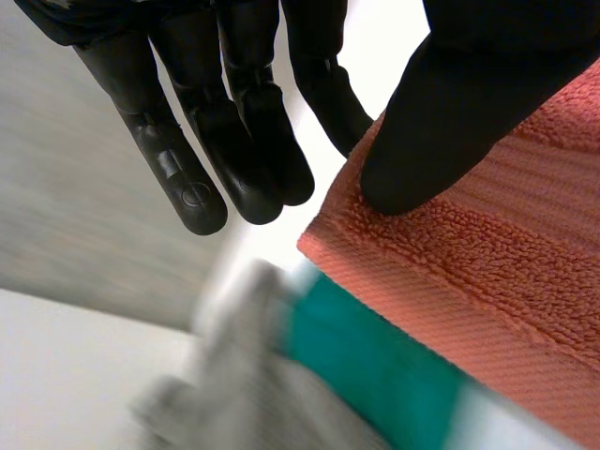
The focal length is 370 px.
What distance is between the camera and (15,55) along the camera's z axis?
0.46m

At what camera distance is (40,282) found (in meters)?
0.53

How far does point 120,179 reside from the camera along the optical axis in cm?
54.0

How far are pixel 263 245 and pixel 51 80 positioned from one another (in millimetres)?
354

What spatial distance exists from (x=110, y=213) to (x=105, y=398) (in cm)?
26.6

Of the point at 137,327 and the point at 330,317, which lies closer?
the point at 330,317

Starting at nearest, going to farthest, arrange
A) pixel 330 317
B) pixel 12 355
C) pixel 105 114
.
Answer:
pixel 330 317
pixel 12 355
pixel 105 114

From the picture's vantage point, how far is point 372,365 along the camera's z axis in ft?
0.76

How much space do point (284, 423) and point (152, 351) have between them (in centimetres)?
35.7

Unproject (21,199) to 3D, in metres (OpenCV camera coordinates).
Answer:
(-0.382, -0.040, 0.498)

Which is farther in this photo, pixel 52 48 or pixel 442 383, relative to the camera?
pixel 52 48

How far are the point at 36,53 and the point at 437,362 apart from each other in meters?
0.57

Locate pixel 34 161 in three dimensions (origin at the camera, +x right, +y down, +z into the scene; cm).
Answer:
(-36.1, -9.0, 49.3)

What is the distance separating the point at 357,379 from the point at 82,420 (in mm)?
293

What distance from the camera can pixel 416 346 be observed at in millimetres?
223

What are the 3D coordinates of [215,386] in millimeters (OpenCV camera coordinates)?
(-72, 133, 307)

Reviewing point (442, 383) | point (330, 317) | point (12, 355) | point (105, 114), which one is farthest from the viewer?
point (105, 114)

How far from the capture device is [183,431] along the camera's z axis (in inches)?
12.19

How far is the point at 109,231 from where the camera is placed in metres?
0.55

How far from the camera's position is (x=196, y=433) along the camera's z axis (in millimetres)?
292

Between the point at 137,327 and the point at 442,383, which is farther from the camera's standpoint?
the point at 137,327

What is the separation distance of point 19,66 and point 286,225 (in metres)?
0.39

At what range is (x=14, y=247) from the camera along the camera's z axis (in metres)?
0.51
